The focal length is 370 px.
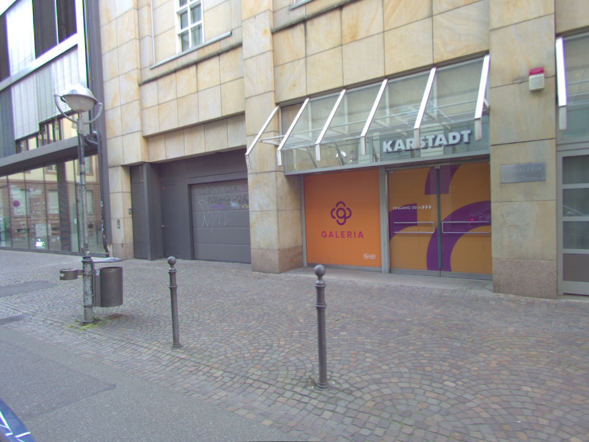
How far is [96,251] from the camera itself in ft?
44.1

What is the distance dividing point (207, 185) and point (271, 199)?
3.14 meters

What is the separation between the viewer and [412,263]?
7.87 m

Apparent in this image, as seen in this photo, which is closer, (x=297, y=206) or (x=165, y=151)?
(x=297, y=206)

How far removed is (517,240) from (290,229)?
4.69m

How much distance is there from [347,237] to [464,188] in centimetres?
269

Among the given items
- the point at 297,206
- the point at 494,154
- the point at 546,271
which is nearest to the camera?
the point at 546,271

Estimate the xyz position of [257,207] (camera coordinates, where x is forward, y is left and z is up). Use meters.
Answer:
(8.78, 0.89, 0.32)

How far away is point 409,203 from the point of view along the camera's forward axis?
308 inches

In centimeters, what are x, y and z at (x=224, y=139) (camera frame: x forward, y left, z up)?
(965, 185, 208)

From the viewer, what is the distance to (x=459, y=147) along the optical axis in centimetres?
661

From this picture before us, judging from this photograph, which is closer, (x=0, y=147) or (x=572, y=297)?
(x=572, y=297)

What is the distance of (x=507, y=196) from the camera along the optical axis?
19.4 ft

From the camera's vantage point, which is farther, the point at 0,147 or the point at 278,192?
the point at 0,147

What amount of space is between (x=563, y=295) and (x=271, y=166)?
19.3 ft

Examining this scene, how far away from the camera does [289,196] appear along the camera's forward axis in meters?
8.86

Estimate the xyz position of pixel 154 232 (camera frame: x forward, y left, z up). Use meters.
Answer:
(11.75, 4.53, -0.37)

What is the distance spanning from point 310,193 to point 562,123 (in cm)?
541

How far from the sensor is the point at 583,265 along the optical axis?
226 inches

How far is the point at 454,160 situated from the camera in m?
7.23

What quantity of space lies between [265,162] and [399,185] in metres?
3.06

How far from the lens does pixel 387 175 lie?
7.98 metres

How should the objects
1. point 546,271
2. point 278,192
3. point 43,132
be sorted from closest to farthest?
point 546,271 < point 278,192 < point 43,132
